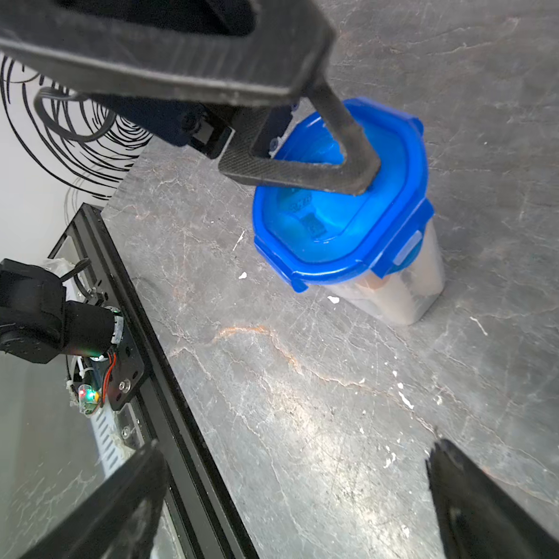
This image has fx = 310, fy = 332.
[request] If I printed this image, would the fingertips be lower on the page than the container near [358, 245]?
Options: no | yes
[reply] yes
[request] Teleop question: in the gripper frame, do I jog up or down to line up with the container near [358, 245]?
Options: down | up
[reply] up
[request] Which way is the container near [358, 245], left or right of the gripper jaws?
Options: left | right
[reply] right
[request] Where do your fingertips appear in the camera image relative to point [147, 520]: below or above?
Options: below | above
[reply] above
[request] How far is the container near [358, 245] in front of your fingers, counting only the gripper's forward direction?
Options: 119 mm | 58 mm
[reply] 58 mm
